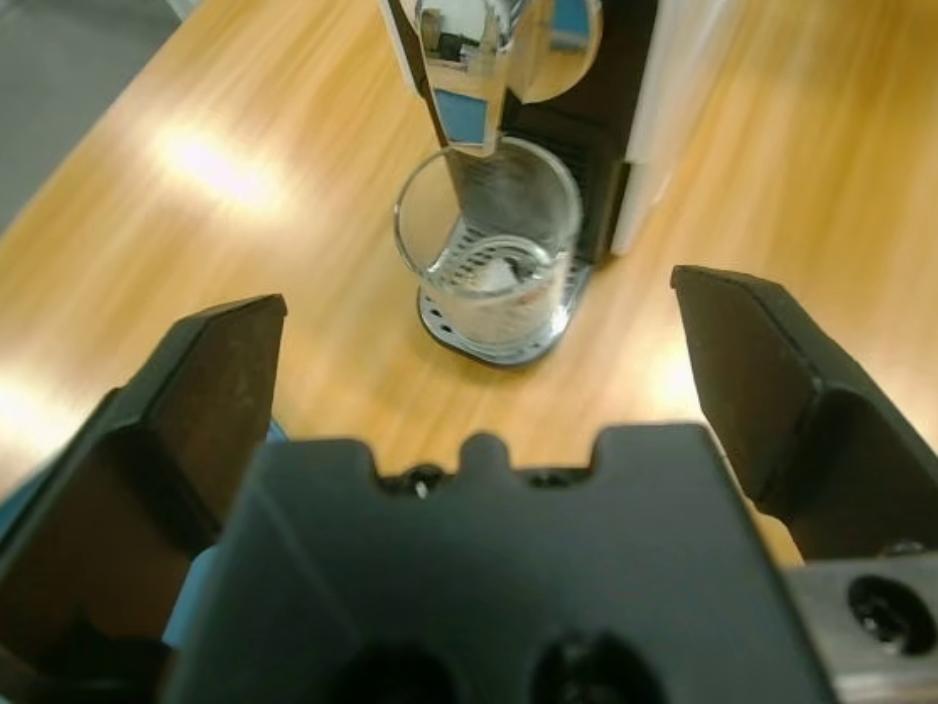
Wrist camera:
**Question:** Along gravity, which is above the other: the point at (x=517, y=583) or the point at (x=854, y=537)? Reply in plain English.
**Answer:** The point at (x=517, y=583) is higher.

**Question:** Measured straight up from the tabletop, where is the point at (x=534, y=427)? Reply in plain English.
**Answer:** It's 0 centimetres up.

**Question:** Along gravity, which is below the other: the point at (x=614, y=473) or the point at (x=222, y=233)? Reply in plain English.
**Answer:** It's the point at (x=222, y=233).

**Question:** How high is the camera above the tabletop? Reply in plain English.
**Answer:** It's 27 centimetres up.

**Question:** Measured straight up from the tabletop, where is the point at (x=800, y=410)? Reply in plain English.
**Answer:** It's 19 centimetres up.

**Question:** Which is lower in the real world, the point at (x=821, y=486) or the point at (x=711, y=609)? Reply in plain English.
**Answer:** It's the point at (x=821, y=486).

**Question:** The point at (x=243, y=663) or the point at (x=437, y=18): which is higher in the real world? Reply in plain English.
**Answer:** The point at (x=243, y=663) is higher.

